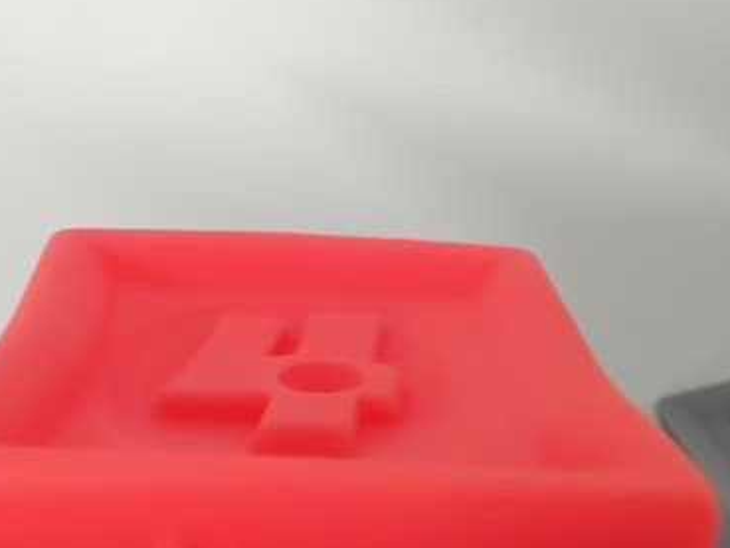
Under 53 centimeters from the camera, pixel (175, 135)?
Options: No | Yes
Yes
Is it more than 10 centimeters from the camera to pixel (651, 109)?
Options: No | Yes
Yes
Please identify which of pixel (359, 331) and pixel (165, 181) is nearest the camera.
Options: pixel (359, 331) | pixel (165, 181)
pixel (359, 331)
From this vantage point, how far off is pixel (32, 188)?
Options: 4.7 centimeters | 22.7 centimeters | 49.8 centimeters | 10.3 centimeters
22.7 centimeters
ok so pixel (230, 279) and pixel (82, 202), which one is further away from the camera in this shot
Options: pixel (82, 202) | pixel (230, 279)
pixel (82, 202)
